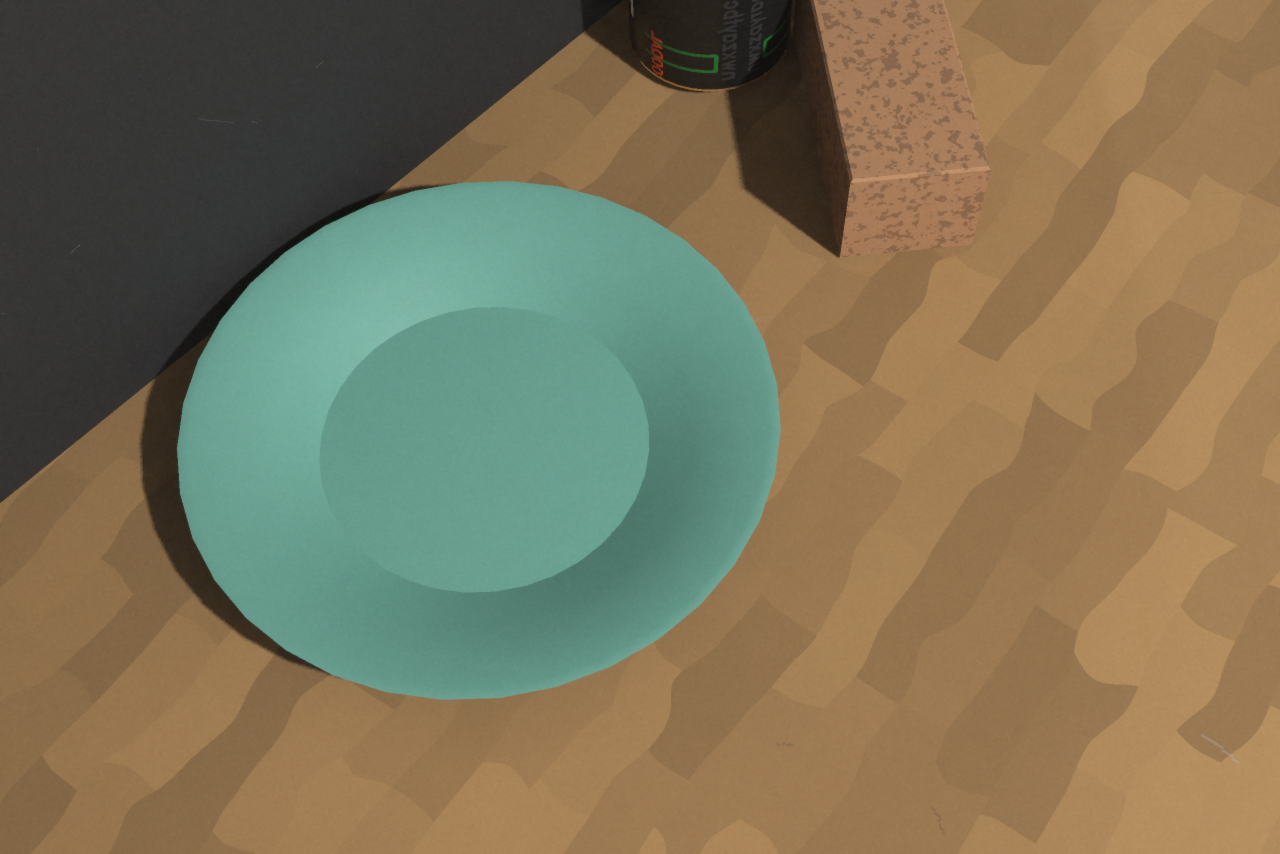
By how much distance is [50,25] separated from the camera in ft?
1.24

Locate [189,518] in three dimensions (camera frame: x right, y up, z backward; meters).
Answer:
(-0.120, -0.024, -0.441)

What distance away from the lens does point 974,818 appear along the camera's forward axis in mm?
413

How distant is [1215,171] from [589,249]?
0.654 feet

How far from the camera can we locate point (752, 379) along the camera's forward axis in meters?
0.46

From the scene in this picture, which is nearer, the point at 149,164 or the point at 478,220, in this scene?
the point at 149,164

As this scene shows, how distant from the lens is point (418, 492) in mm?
460

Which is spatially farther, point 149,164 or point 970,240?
point 970,240

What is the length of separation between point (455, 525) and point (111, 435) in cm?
10.7

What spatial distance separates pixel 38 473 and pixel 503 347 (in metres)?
0.14

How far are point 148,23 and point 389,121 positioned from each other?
0.11 m

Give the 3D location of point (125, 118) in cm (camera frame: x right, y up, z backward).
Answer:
(-12.9, 7.7, -41.4)

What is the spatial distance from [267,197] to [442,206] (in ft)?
0.17

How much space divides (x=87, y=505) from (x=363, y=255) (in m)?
0.11

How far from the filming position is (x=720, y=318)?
0.47 metres

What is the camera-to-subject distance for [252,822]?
417 mm

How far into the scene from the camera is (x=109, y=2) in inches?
15.25

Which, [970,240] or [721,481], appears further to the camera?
[970,240]

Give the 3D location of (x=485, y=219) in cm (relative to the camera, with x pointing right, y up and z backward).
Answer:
(-4.6, 6.2, -49.5)

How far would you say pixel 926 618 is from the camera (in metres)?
0.44

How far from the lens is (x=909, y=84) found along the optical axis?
19.27 inches
